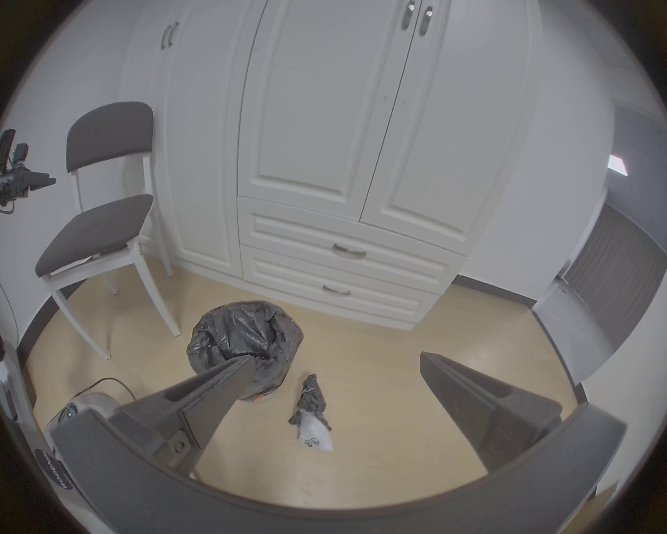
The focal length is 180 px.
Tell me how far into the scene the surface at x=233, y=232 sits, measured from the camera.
60.0 centimetres, roughly.
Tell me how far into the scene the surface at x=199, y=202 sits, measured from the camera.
54.3 centimetres, roughly.
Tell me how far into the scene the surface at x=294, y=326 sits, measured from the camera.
44.6 centimetres, roughly.
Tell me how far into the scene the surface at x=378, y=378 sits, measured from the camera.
59.3 centimetres, roughly.
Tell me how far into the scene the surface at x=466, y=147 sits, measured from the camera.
34.7 centimetres, roughly.
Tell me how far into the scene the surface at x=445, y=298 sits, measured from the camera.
106.9 centimetres, roughly.
